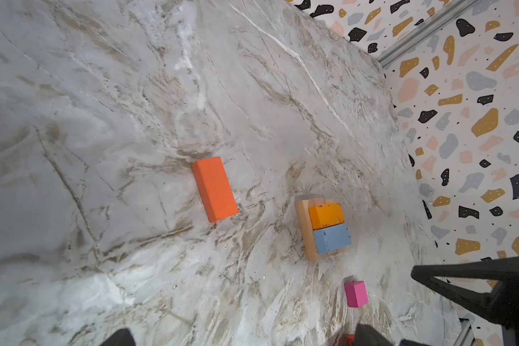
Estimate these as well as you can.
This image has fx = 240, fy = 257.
Which direction should a lid resting on the orange block at pixel (208, 169) be shifted in the image to cover the magenta cube at pixel (357, 293) instead, right or left?
right
To keep the magenta cube at pixel (357, 293) in view, which half of the photo should you cover, the right or left?
left
Would a leftward swipe starting at the orange block at pixel (208, 169), as seen by the camera, head toward the blue block at pixel (333, 237)?
no
In pixel coordinates with the origin at the top-left and y increasing downward, which has the smaller y value: the orange block at pixel (208, 169) or the blue block at pixel (333, 237)?
the orange block
